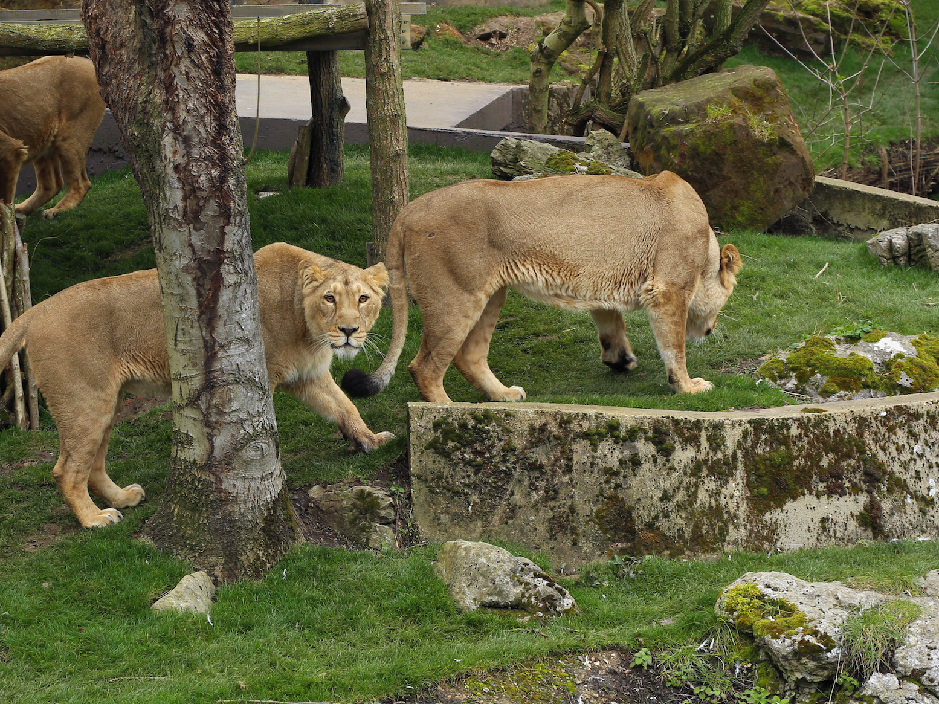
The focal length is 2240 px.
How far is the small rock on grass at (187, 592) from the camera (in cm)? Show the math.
Opposite edges: (151, 605), (212, 605)
True size ≈ 28.5 cm
Size in pixels = 212 − 151 = 61 px
Distance = focal length × true size ÷ size in pixels = 2240 × 28.5 ÷ 61 = 1046.6 cm
